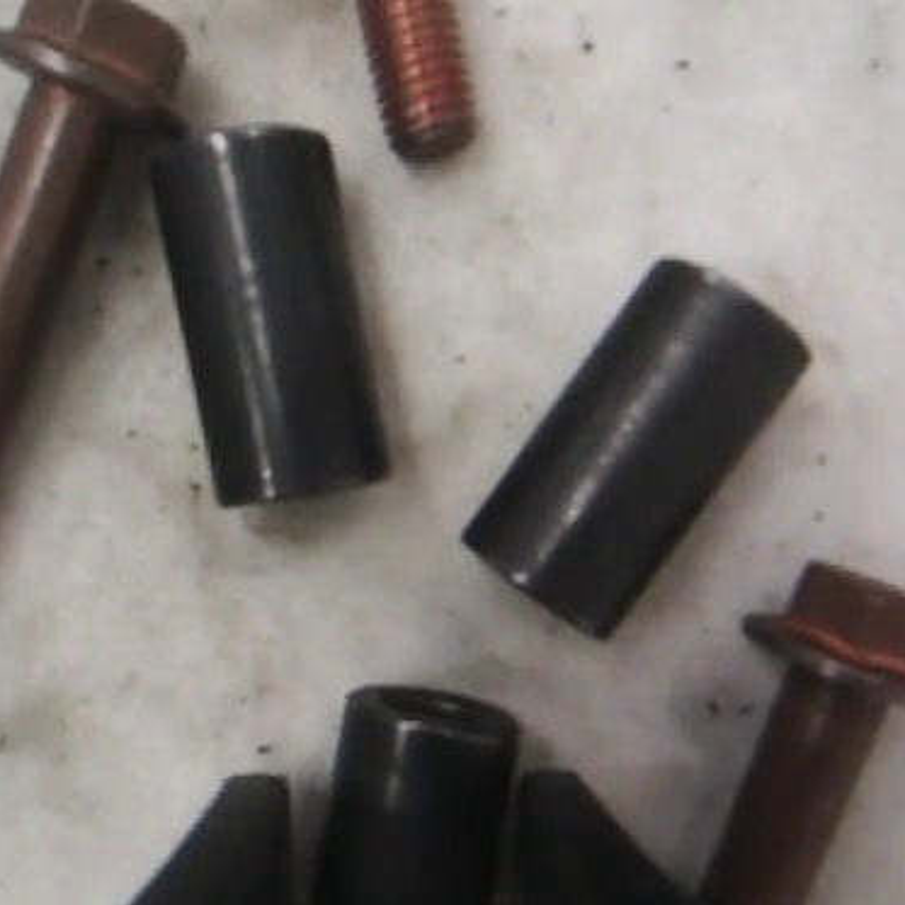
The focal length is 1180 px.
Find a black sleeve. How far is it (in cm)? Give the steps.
Position in the image: (403, 886)
Edge pixels: (314, 864), (492, 900)
Size in the image = √((492 − 314)² + (900 − 864)²) = 182 px
Actual size ≈ 1.7 cm
Distance from the camera = focal length × actual size ÷ size in the image = 1180 × 1.7 ÷ 182 = 11.0 cm
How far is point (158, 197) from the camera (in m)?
0.111
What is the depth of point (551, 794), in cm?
10.9
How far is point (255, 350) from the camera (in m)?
0.108
